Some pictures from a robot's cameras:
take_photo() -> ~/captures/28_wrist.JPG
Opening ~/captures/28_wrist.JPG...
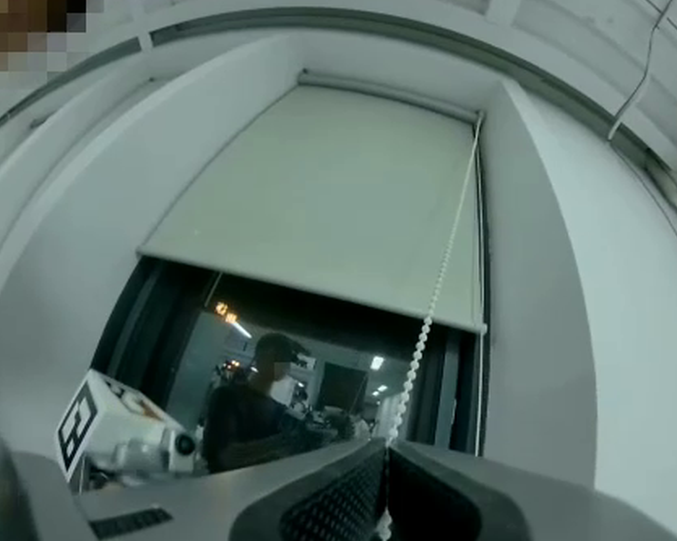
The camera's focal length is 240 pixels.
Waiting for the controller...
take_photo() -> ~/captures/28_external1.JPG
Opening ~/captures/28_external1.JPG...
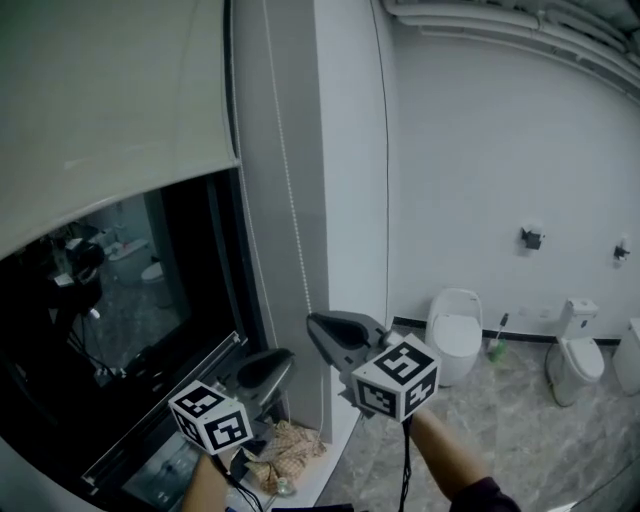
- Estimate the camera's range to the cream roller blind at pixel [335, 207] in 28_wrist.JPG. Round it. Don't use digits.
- Fifty-five centimetres.
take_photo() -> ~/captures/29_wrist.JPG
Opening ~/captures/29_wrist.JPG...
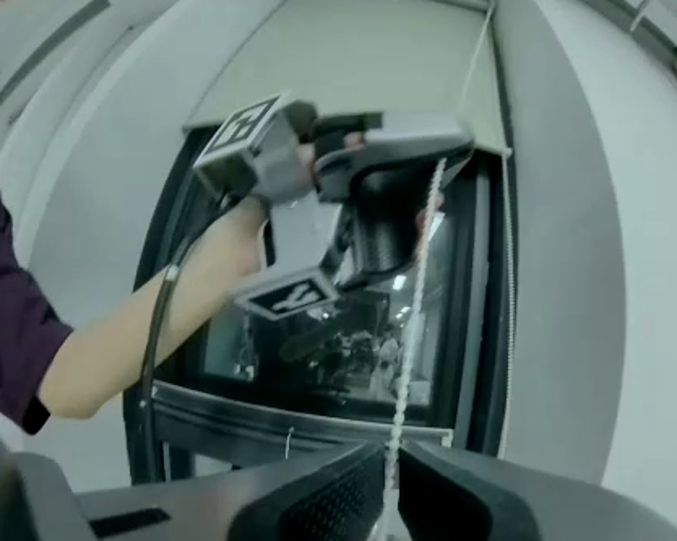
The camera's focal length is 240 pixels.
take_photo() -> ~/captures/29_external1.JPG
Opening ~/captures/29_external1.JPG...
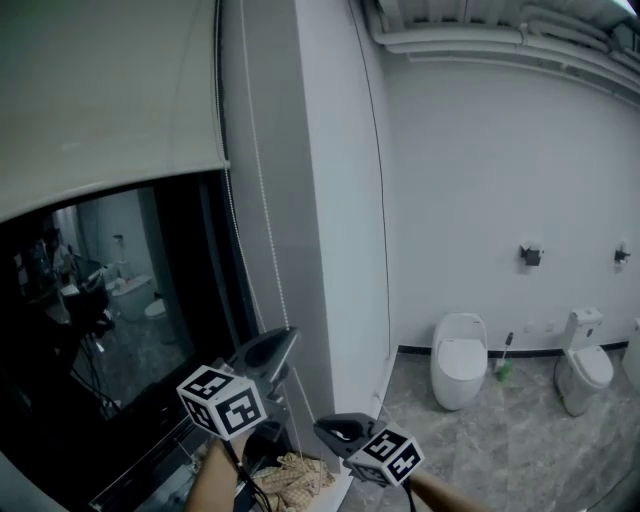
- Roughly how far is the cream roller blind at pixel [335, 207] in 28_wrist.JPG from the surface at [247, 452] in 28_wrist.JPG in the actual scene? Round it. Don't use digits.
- Fifty-one centimetres.
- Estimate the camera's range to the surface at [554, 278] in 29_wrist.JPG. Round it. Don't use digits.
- Twenty-eight centimetres.
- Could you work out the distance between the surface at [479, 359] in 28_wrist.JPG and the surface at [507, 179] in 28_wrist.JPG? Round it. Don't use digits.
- Forty-five centimetres.
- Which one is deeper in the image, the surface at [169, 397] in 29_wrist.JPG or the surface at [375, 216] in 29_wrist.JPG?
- The surface at [169, 397] in 29_wrist.JPG.
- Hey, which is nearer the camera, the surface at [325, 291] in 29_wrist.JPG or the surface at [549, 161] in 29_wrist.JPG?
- The surface at [325, 291] in 29_wrist.JPG.
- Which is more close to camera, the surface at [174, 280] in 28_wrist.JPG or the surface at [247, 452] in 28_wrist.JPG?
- The surface at [247, 452] in 28_wrist.JPG.
